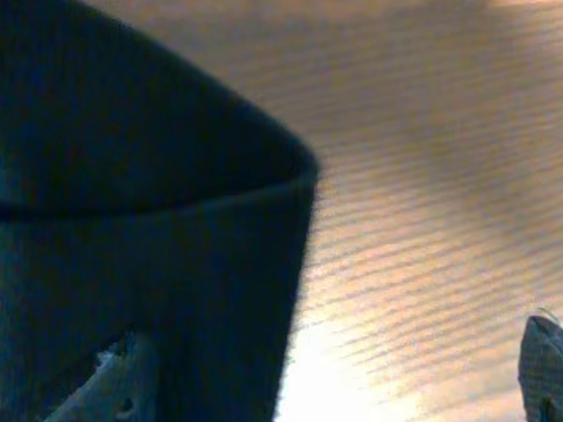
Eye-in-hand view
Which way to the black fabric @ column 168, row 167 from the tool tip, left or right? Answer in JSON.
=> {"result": "left"}
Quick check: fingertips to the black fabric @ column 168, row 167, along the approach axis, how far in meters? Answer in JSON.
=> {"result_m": 0.060}
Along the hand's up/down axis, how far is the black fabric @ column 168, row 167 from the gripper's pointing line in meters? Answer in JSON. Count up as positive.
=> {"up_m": 0.013}
